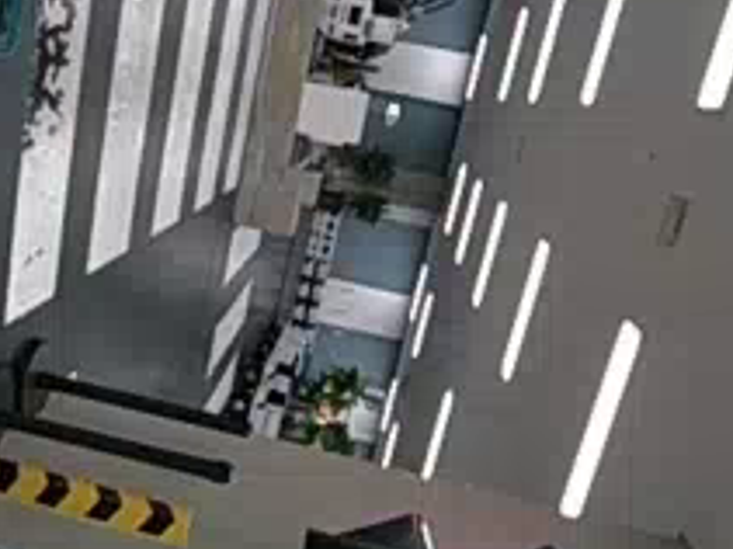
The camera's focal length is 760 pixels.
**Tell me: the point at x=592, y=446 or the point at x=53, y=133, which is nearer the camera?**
The point at x=53, y=133.

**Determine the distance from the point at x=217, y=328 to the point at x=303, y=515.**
4.45 m.

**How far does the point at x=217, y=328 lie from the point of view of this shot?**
7.00 m.

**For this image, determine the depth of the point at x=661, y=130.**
4.66 m.

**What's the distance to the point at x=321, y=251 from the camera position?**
15.44 m.

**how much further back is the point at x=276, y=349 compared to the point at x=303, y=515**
8.79 m.

